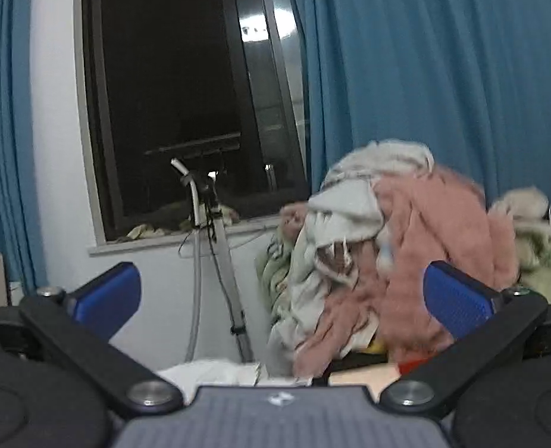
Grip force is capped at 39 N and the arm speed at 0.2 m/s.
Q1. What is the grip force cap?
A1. 39 N

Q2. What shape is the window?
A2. The window is a tall rectangle.

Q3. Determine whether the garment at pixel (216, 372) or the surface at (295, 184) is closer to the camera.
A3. garment at pixel (216, 372)

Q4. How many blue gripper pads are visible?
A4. two

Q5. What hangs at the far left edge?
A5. a blue curtain

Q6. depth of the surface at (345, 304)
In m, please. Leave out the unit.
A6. 1.33

